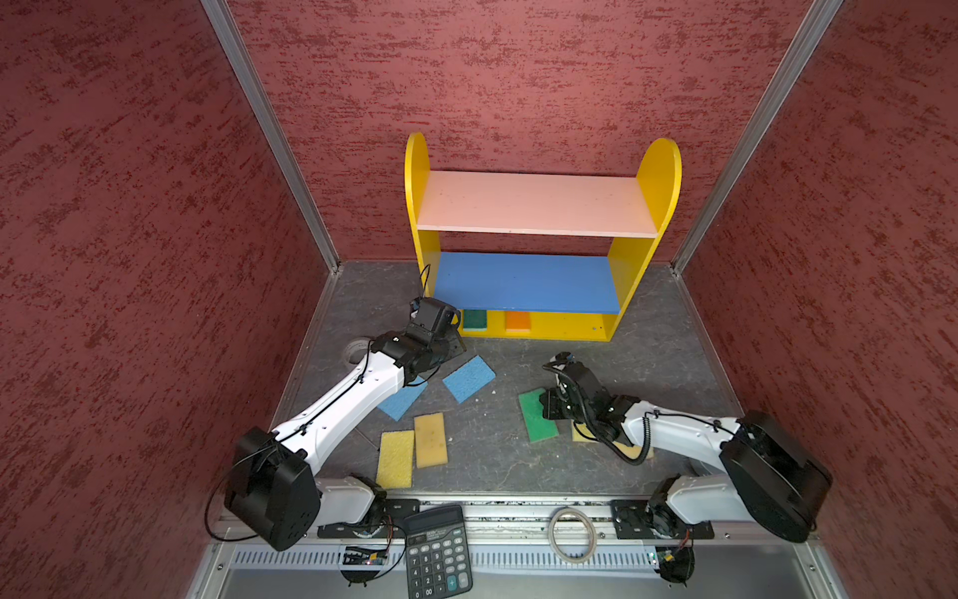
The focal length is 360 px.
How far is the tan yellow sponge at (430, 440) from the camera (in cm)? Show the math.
Endpoints: (428, 414), (432, 466)
Real size: about 11.6 cm
Size in the image = sqrt((432 - 428)^2 + (466 - 414)^2) = 52 px
Distance from the camera = focal length * real size / size in the image = 360 * 11.6 / 52 = 80.3 cm
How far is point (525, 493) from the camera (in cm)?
79.4
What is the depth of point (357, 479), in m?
0.661
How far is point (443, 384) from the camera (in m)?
0.945
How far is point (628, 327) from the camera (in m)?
1.079
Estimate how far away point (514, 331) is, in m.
1.048
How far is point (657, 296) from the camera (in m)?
1.160
